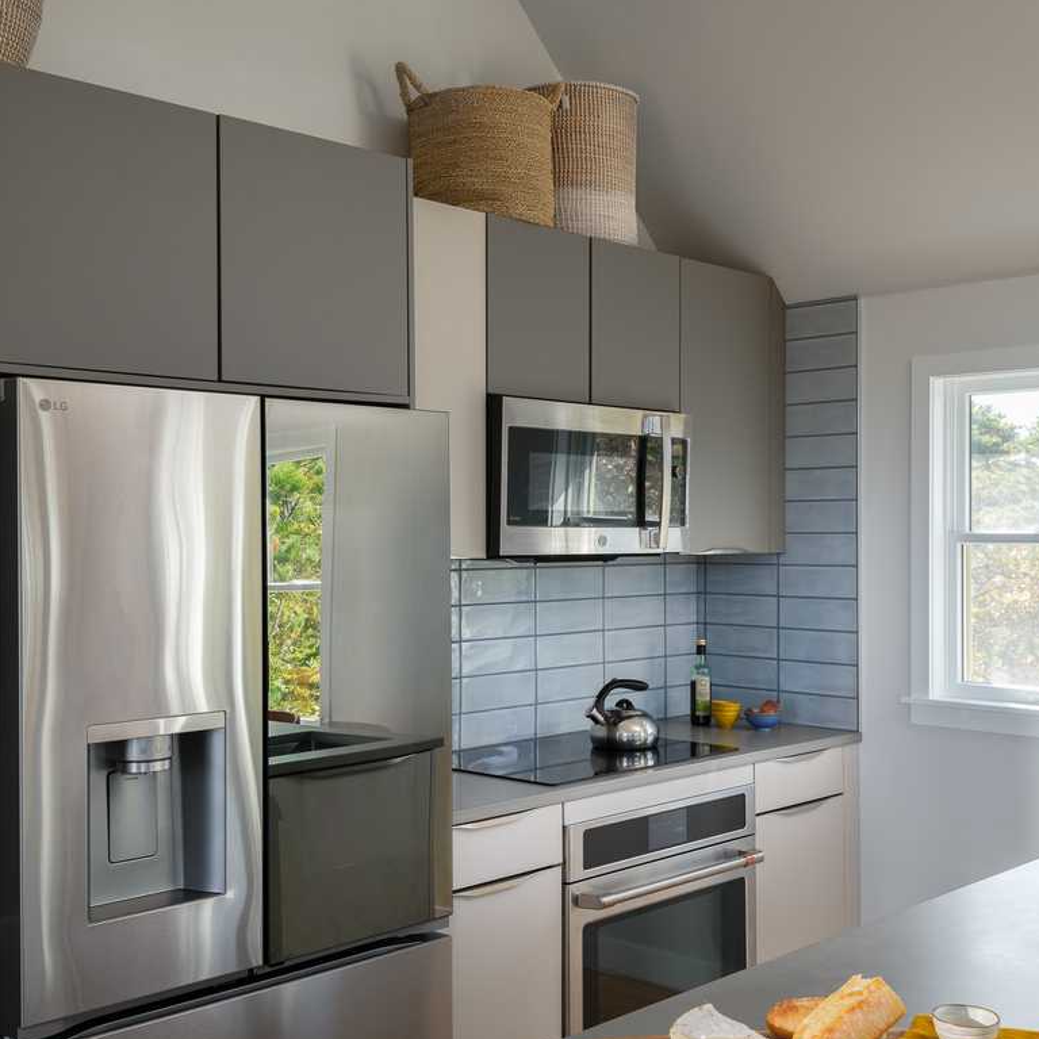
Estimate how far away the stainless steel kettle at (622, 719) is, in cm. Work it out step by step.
Edge pixels: (622, 678), (622, 752)
True size ≈ 19.3 cm
Apparent size = 752 - 678 = 74 px
Focal length ≈ 1400 px
Distance from the camera = focal length · true size / apparent size = 1400 · 19.3 / 74 = 365.1 cm
